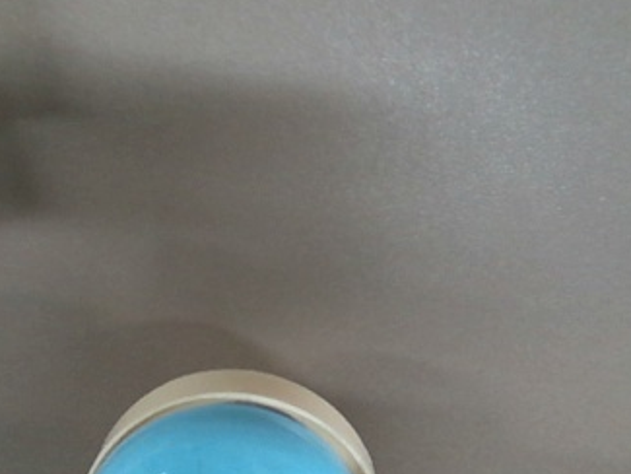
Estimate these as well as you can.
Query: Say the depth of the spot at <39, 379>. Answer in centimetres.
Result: ~19.9 centimetres
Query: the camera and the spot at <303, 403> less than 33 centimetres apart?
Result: yes
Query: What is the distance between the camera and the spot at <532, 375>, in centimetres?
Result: ~20.5 centimetres
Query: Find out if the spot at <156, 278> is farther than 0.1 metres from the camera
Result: yes
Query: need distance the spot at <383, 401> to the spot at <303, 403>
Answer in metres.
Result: ~0.060 metres
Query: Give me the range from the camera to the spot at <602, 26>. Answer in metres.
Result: ~0.193 metres
